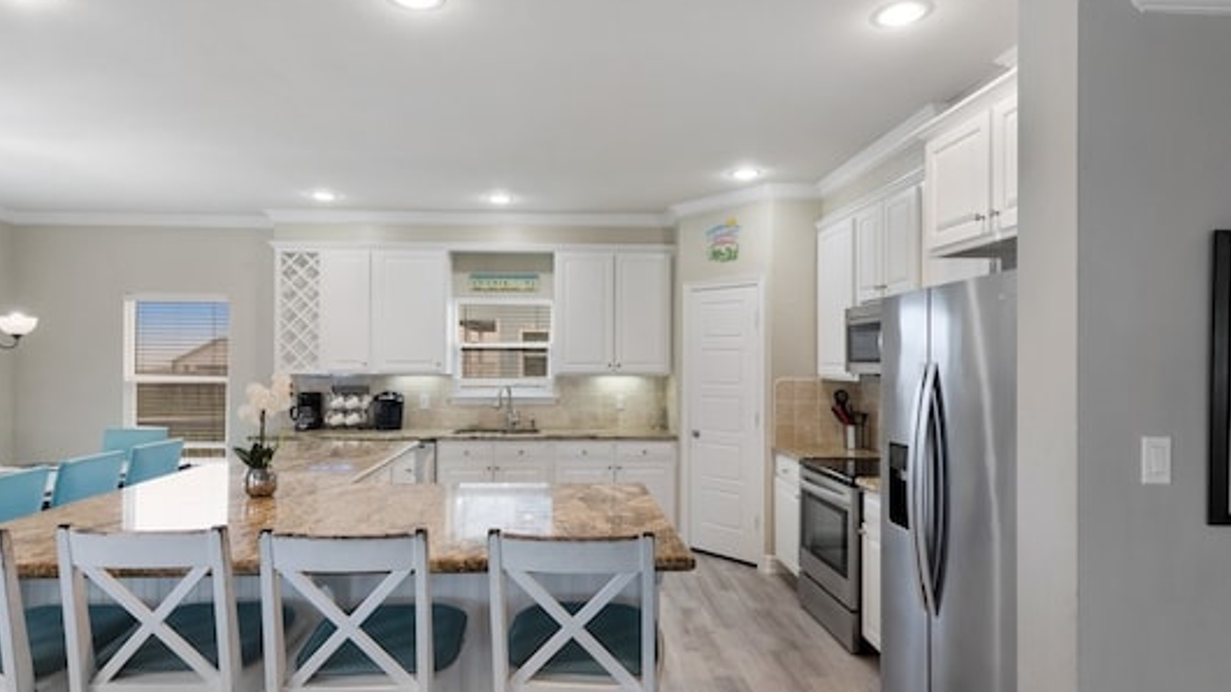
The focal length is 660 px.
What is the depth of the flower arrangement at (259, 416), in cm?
262.9
